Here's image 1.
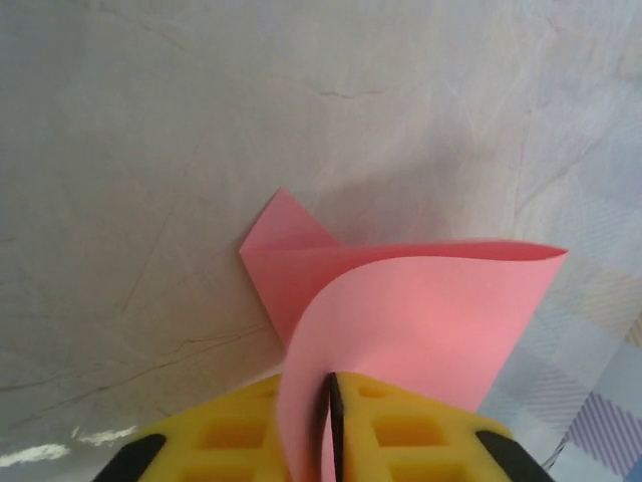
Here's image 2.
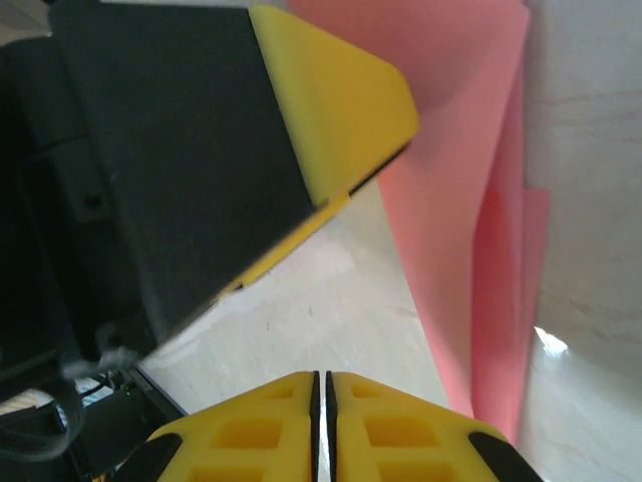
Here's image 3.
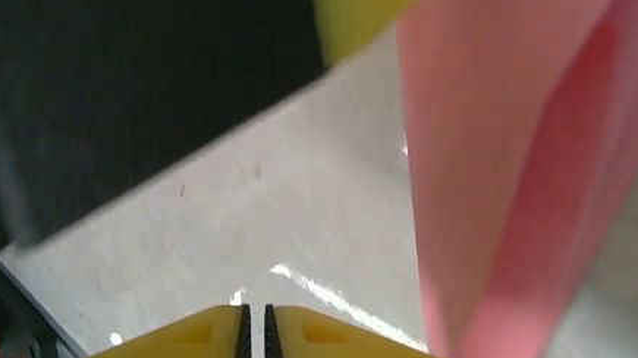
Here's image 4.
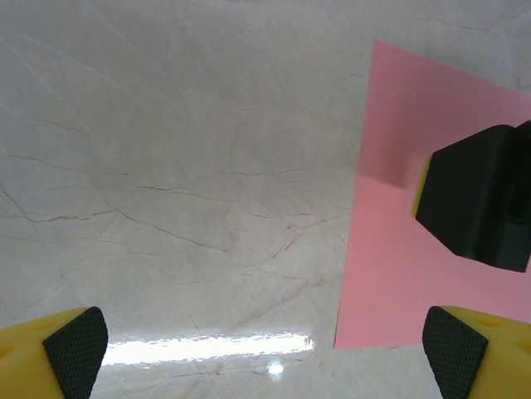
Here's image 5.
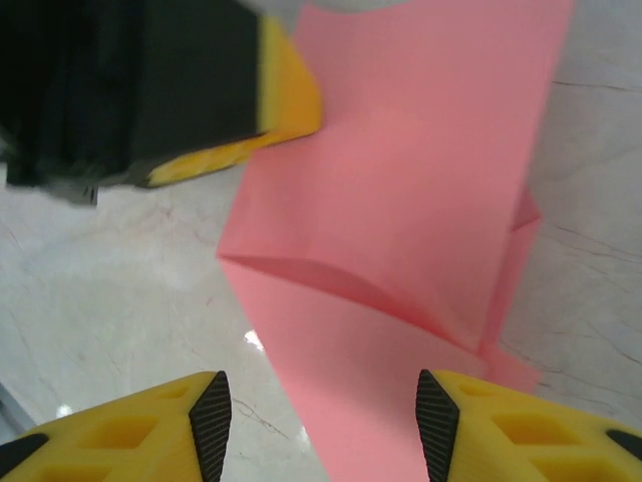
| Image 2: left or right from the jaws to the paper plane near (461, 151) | Right. |
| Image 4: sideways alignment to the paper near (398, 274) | 3.7 inches right. |
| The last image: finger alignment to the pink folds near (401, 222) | 1.1 inches right, then 0.8 inches up. |
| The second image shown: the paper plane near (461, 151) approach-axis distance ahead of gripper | 1.2 inches. |
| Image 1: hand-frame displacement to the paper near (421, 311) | 1.0 inches right, then 0.7 inches up, then 0.3 inches forward. |
